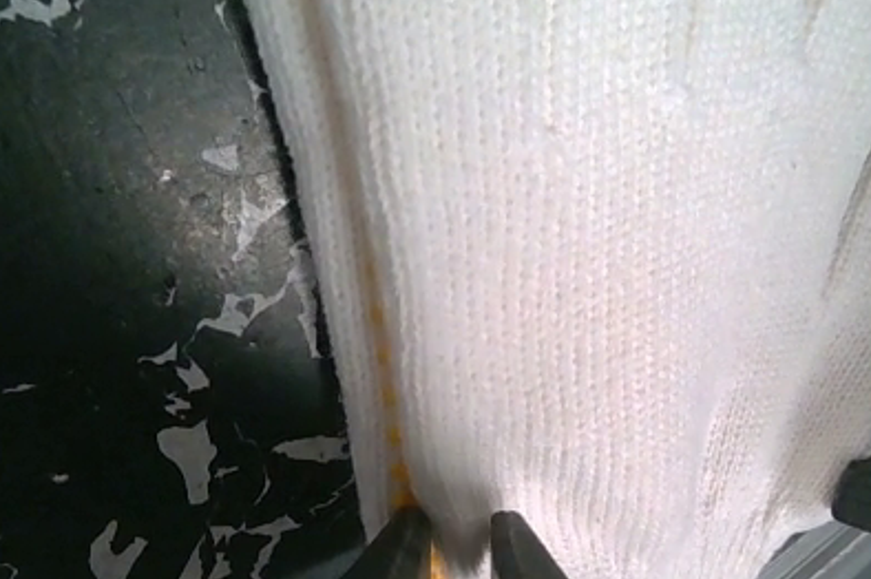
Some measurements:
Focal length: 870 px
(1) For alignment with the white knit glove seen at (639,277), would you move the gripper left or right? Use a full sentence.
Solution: To bring the tool in line with the white knit glove seen at (639,277), nudge it right.
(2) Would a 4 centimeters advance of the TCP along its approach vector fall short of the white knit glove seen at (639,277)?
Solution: no
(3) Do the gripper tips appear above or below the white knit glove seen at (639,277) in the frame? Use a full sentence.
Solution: The gripper tips appear below the white knit glove seen at (639,277) in the frame.
